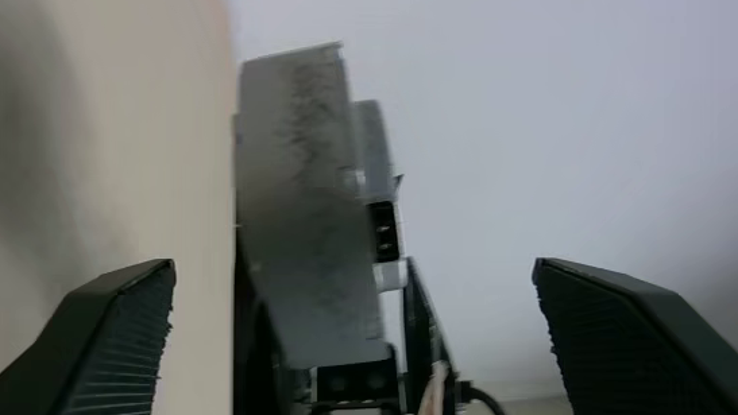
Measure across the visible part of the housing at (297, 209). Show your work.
Physical size ≈ 2.5 cm
Endpoints: (237, 218), (366, 200)
Size in pixels = √((366 - 237)² + (218 - 200)²) = 130 px
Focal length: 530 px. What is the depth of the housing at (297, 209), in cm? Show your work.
Distance from the camera = focal length · physical size / size in pixels = 530 · 2.5 / 130 = 10.2 cm
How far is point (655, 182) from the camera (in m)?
0.850
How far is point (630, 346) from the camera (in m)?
0.072
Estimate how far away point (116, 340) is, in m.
0.073
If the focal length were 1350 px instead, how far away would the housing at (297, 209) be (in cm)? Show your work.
Distance from the camera = focal length · physical size / size in pixels = 1350 · 2.5 / 130 = 26.0 cm
